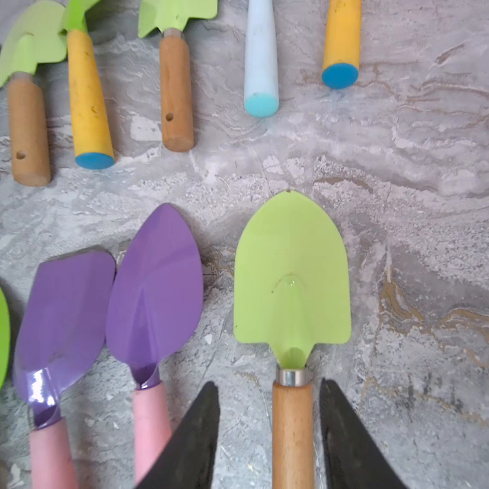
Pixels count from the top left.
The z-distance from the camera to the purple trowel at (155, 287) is 17.3 centimeters.
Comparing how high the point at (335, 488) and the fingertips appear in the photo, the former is lower.
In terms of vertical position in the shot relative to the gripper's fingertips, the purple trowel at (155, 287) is further up.
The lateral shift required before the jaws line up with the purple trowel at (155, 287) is 7.5 centimeters to the left.
